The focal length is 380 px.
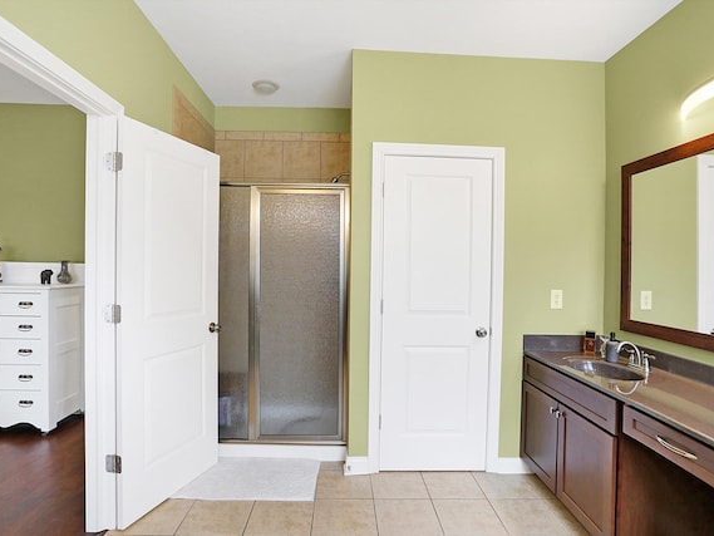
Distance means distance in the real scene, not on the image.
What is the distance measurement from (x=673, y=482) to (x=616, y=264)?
1227 mm

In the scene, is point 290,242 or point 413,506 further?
point 290,242

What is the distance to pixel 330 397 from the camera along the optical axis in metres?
2.70

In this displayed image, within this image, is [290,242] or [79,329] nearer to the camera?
[290,242]

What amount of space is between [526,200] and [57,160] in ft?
12.8

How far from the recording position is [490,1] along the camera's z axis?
6.42 ft

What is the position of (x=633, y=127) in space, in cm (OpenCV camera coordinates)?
(163, -83, 224)

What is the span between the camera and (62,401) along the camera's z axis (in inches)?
118

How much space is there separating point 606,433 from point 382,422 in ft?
4.04

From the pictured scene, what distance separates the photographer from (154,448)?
2045mm

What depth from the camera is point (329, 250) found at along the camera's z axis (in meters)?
2.67

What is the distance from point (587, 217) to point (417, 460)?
1.93m

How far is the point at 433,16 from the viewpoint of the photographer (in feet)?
6.82

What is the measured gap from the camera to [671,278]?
196 centimetres

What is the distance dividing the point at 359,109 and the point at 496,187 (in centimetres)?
101

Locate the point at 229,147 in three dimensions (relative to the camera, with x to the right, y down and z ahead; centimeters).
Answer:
(-113, -107, 333)

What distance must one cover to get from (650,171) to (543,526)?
1993mm

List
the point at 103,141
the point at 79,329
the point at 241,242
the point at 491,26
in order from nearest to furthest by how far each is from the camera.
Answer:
the point at 103,141 → the point at 491,26 → the point at 241,242 → the point at 79,329

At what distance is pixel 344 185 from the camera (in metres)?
2.62

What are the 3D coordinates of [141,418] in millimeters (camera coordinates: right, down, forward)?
(-1123, 783, 1954)

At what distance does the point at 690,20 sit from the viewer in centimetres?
189

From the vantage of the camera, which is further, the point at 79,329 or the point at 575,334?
the point at 79,329

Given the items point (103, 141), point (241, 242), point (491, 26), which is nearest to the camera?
point (103, 141)
